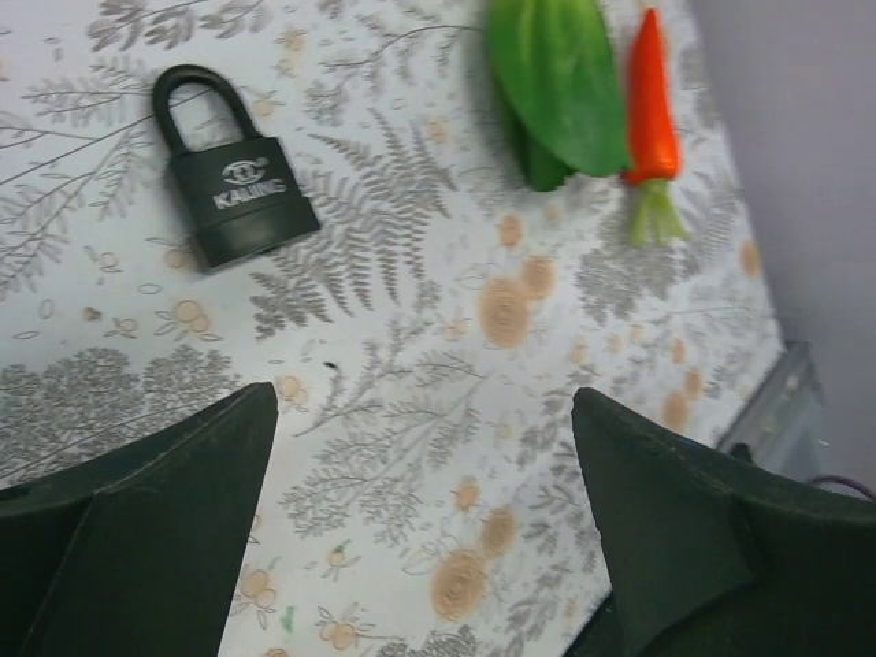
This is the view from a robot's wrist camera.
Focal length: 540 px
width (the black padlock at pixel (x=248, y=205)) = 5 cm
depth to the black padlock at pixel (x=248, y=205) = 23 cm
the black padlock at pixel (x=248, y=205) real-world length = 9 cm
